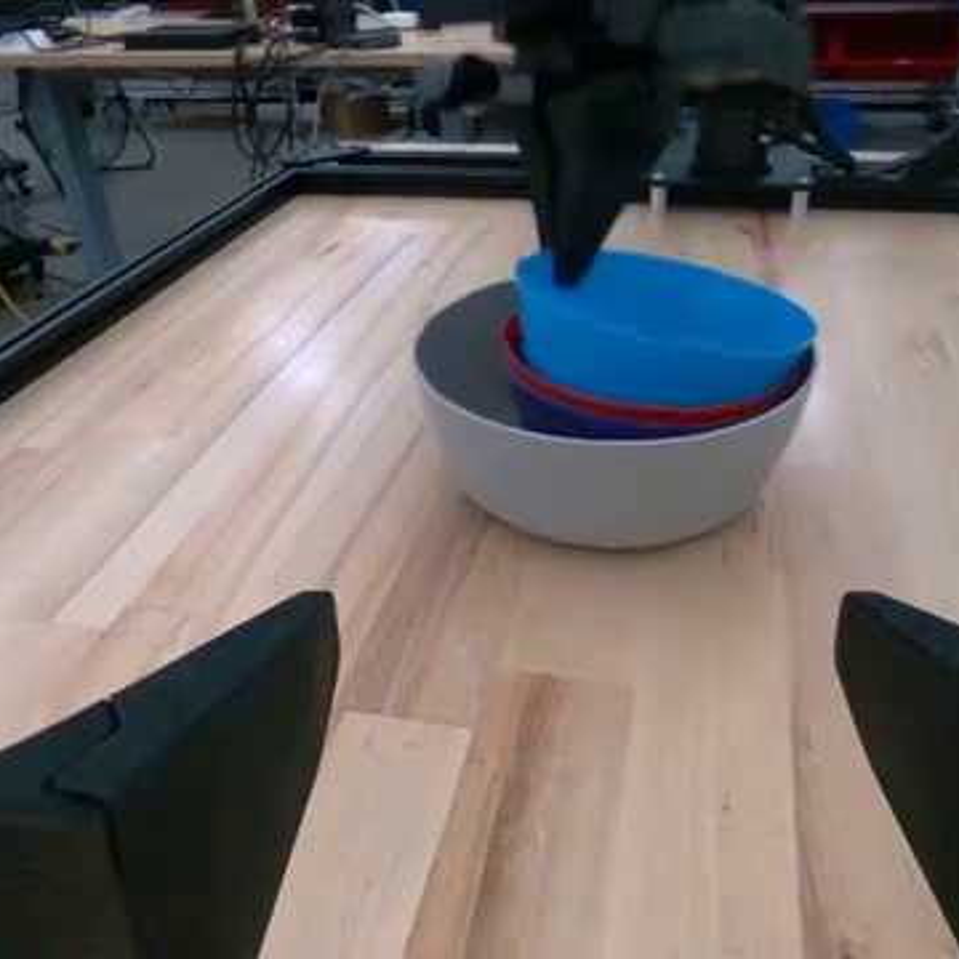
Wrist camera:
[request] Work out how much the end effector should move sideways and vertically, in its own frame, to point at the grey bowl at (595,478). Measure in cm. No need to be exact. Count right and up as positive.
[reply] (+2, -4)
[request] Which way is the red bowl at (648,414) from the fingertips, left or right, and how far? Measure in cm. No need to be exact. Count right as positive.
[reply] +4
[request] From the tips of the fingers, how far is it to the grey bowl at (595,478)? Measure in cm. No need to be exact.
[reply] 19
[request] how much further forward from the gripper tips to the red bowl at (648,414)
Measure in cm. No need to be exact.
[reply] 19
